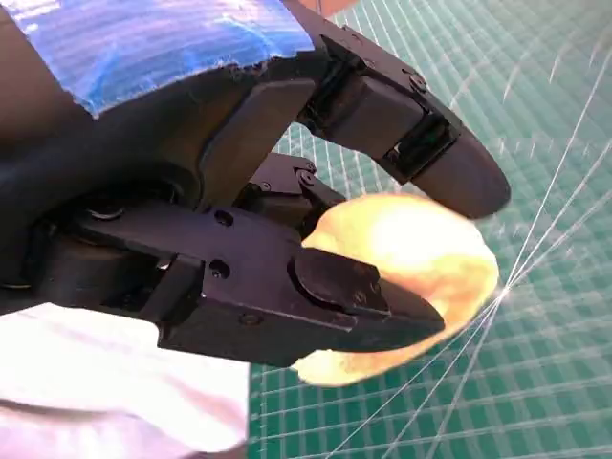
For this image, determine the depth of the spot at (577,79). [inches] The depth is 7.6 in.
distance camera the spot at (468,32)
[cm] About 25.8 cm from the camera.
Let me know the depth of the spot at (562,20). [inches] Looks like 8.8 in.
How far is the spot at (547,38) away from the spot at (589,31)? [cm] Looks like 2.0 cm.
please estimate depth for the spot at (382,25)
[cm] It's roughly 31.9 cm from the lens.
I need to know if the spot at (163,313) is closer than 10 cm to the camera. Yes.
